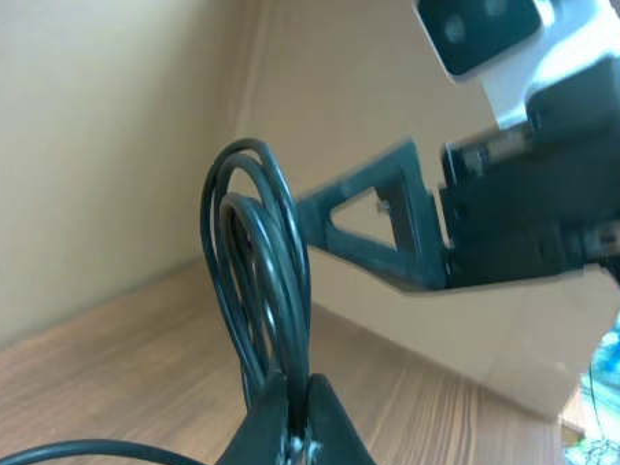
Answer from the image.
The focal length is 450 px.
Need depth of point <462, 189> from the camera. Answer: 18.7 cm
What's the distance to point <318, 24> from the camera position? Answer: 83.5 cm
Need depth of point <172, 334> from the camera. Answer: 75.4 cm
Hey, which is nearer the camera, point <139, 13> or point <368, 264>? Answer: point <368, 264>
farther from camera: point <471, 436> than point <323, 143>? Answer: nope
If you stretched a string from point <318, 24> straight to point <323, 143>, how long would it be? Answer: 22.1 cm
How far is point <172, 334> located from point <462, 189>? Answer: 67.0 cm
